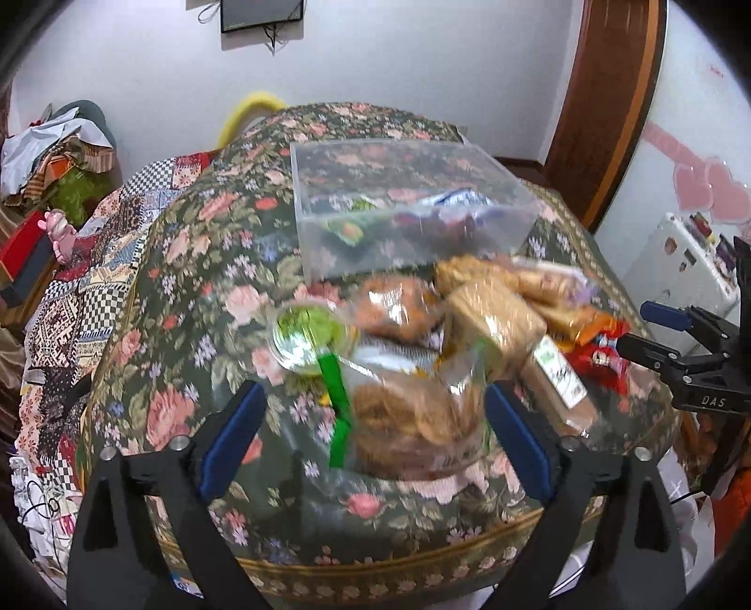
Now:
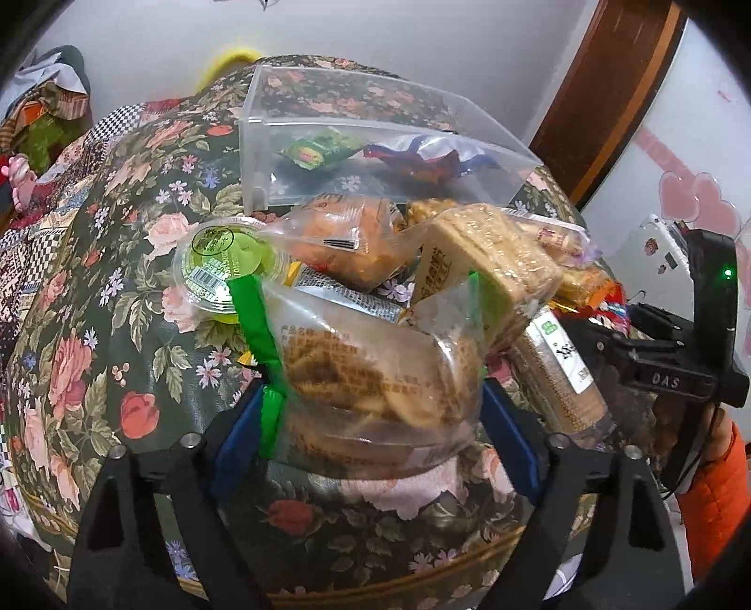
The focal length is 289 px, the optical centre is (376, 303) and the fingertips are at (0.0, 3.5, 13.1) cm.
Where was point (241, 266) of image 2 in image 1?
[318, 337]
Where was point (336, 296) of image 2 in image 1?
[388, 354]
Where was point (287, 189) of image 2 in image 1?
[336, 260]
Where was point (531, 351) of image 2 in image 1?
[534, 376]
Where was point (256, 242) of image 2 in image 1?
[326, 318]
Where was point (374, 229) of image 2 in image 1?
[411, 305]
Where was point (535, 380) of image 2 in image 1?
[539, 397]
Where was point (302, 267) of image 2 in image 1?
[361, 332]
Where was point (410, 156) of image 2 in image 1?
[433, 221]
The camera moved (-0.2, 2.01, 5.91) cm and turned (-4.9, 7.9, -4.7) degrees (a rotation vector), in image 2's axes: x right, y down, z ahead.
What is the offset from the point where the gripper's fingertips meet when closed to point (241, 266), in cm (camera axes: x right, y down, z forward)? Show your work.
In image 1: (318, 337)
Lens distortion: too large to triangulate
Depth by eye ≈ 12.3 cm
Right of the camera ≈ -6.3 cm
Down from the camera ≈ -1.7 cm
Offset = (right, down, depth) - fingertips = (-6.3, -1.7, 12.3) - (0.0, 3.5, 13.1) = (-6.3, -5.2, -0.8) cm
Is that point where the fingertips would close? no
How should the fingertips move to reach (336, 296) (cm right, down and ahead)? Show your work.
In image 1: (388, 354)
Lens distortion: small
Corrected for the turn = (388, 354) rotated by (4.9, -7.9, 4.7) degrees = (345, 328)
Shift in y = 328 - 296 = 32 px
Pixels from centre = 328 - 303 = 25 px
Depth = (focal length × move down - pixels from centre × move ahead) / shift = (289 × 2.01 - 25 × 5.91) / 32 = (580.89 - 147.75) / 32 = 433.14 / 32 = 13.5 cm
Right of the camera = (x - centre x) × depth / focal length = (336 - 376) × 13.5 / 289 = -1.9 cm
Down from the camera = (y - centre y) × depth / focal length = (296 - 303) × 13.5 / 289 = -0.3 cm
Offset = (right, down, depth) - fingertips = (-1.9, -0.3, 13.5) - (0.0, 3.5, 13.1) = (-1.9, -3.8, 0.4) cm
Is that point where the fingertips would close? no
